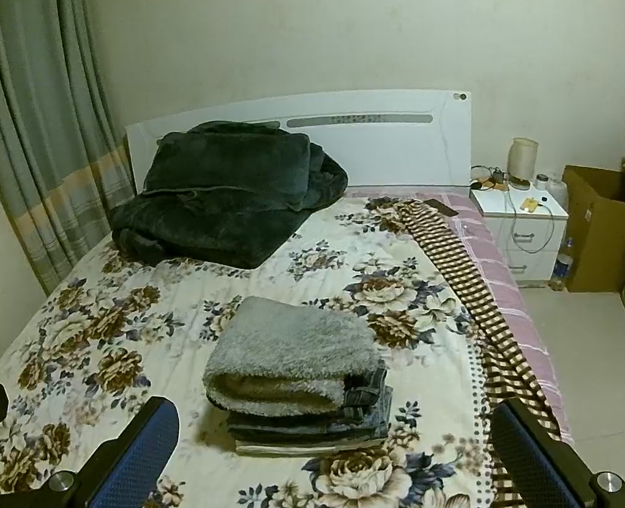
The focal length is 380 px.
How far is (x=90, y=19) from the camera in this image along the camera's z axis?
4.670 feet

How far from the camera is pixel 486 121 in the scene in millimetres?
1609

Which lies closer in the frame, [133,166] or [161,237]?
[161,237]

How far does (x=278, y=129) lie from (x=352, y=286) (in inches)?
35.01

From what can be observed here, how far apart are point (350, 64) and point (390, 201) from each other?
662 mm

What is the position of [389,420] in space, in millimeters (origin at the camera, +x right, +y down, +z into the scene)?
(157, 343, 715)

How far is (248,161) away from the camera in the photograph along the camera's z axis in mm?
1481

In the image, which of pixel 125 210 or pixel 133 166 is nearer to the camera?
pixel 125 210

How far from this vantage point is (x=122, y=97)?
1733 millimetres

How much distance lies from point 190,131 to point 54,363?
1.168 meters

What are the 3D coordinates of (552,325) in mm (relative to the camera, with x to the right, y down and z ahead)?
(1099, 306, 1462)

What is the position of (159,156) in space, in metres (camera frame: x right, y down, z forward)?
(-0.660, -0.427, 1.503)

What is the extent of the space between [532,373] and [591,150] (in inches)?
60.55

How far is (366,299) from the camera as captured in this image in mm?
1061

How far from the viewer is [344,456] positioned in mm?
659

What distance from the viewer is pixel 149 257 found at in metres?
1.330

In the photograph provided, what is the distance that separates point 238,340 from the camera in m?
0.645

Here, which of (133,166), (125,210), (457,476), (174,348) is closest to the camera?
(457,476)

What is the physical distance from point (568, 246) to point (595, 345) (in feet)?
1.706

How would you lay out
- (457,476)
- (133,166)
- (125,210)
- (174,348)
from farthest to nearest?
(133,166) > (125,210) > (174,348) > (457,476)

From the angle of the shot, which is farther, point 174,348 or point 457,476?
point 174,348

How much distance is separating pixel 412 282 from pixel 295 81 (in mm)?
1114

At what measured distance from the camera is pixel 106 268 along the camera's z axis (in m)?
1.350
